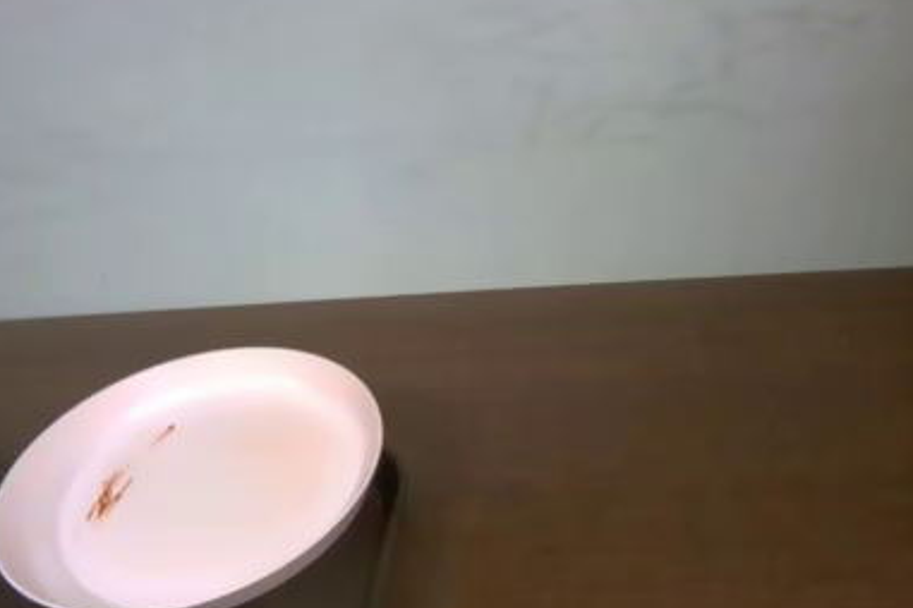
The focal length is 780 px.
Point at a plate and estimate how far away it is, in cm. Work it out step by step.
Location: (185, 489)
Edge pixels: (3, 482), (367, 482)
Size in pixels = 367 - 3 = 364 px
True size ≈ 18.1 cm
Distance = focal length * true size / size in pixels = 780 * 18.1 / 364 = 38.8 cm
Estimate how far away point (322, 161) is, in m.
0.581
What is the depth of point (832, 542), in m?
0.350
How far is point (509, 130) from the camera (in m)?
0.569
